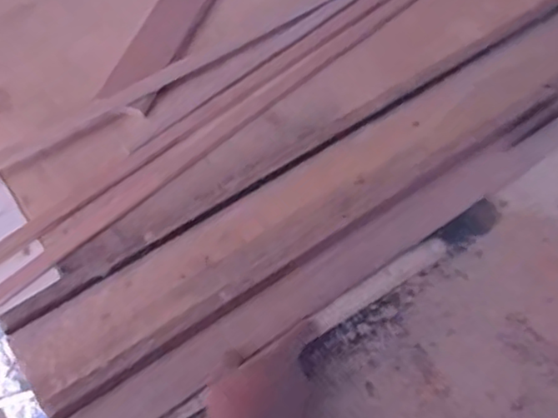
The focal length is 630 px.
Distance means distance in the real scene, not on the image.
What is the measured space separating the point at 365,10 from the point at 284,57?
13.6 cm

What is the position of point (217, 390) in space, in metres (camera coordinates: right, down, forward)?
(-0.061, 0.185, 0.653)

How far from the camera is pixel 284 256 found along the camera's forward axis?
26.72 inches

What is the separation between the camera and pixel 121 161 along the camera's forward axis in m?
0.77

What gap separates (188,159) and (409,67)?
299 millimetres

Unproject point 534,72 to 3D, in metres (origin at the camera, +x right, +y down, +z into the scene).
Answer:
(0.323, -0.172, 0.763)

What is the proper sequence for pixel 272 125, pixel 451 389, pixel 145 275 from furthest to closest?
pixel 272 125 → pixel 145 275 → pixel 451 389

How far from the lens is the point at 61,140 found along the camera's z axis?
0.79 metres

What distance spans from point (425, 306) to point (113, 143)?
16.44 inches

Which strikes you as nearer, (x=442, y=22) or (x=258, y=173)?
(x=258, y=173)

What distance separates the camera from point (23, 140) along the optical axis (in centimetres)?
78.1

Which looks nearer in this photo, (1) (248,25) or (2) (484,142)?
(2) (484,142)

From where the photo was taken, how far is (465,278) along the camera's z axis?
68.2cm

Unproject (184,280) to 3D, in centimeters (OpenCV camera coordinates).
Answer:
(-9.9, 7.6, 69.3)

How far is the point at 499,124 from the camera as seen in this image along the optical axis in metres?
0.72

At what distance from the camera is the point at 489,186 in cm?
72.6

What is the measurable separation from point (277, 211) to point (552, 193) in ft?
1.06

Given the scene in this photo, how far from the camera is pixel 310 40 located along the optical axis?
838 millimetres

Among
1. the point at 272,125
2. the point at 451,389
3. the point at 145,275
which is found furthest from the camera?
the point at 272,125

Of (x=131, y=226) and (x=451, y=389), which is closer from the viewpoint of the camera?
(x=451, y=389)

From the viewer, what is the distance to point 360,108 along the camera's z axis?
762mm

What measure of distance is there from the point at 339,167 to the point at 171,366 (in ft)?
0.93

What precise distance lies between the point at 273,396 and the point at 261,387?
0.01m
